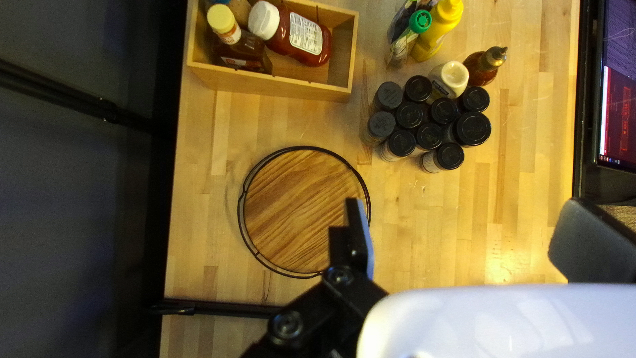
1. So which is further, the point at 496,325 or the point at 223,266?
point at 223,266
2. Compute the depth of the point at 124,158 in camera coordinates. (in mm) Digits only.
765
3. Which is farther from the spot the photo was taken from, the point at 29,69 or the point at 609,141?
point at 609,141
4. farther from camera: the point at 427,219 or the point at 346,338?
point at 427,219
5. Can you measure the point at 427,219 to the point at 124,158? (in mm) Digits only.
655
